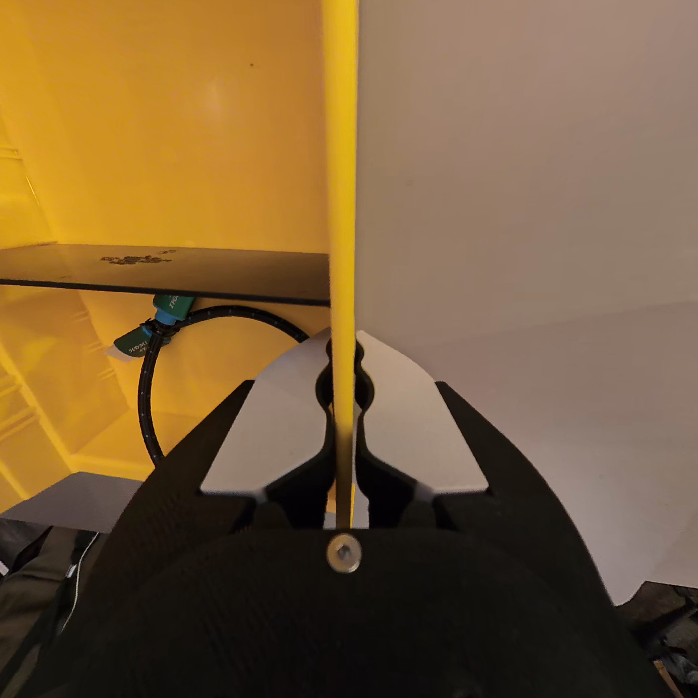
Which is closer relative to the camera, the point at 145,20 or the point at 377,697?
the point at 377,697

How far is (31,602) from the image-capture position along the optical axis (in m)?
0.397

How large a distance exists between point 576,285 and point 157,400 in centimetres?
27.8

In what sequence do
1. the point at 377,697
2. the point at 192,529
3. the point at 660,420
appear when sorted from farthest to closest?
1. the point at 660,420
2. the point at 192,529
3. the point at 377,697

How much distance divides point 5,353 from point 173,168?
13.7 centimetres

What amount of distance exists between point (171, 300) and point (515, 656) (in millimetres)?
184

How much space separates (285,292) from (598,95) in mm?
144

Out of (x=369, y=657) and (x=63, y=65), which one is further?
(x=63, y=65)

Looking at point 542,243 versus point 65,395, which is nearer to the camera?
point 542,243

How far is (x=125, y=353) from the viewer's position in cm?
18.4

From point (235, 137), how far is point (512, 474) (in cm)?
17.3

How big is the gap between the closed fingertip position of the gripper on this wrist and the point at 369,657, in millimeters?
116

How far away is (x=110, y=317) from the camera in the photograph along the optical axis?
19.4cm

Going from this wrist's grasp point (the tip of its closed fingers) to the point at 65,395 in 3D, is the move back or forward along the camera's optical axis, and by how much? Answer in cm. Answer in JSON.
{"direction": "forward", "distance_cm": 4.5}

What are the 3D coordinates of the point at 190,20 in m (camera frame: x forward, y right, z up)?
(0.122, -0.066, 0.137)

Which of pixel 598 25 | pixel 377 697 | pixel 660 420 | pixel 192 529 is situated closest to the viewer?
pixel 377 697

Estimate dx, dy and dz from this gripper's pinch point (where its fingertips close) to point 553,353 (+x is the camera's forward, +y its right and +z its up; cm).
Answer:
(2.0, 11.6, -0.9)

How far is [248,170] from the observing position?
14.4 cm

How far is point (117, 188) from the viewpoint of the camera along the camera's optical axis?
158 millimetres

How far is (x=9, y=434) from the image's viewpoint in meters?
0.168

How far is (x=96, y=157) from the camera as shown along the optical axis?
0.152m

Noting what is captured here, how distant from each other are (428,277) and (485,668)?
0.145 metres

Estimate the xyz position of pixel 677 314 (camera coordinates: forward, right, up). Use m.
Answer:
(0.145, 0.163, 0.017)

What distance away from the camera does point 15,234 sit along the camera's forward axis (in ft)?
0.523

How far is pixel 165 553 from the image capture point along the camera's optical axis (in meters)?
0.054

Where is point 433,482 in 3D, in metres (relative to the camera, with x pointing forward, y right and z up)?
(0.066, 0.019, -0.030)

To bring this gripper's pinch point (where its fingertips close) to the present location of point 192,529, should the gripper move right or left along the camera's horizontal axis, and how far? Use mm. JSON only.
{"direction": "left", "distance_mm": 29}
